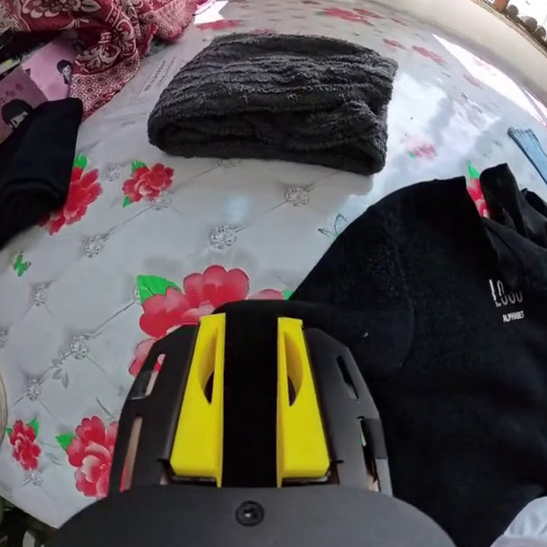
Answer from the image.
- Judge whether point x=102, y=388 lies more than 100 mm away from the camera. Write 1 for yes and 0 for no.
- 1
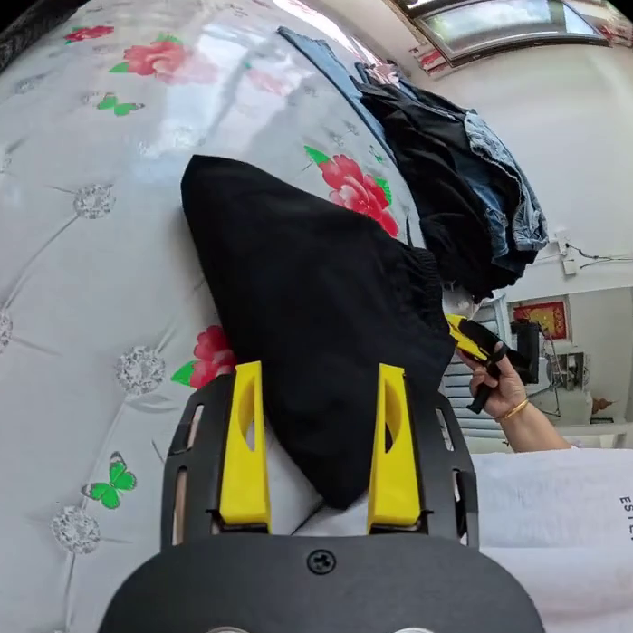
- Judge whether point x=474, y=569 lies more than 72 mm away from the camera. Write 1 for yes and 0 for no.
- 0
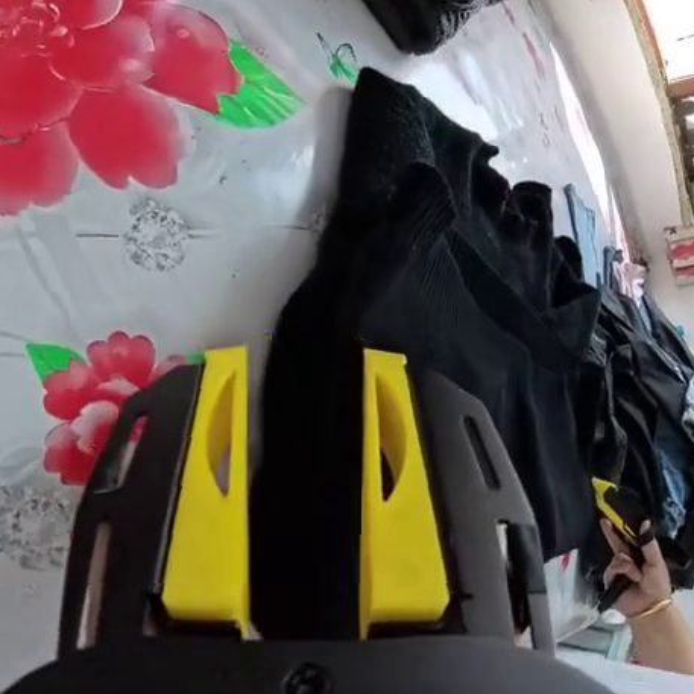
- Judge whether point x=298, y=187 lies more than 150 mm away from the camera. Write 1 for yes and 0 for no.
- 1
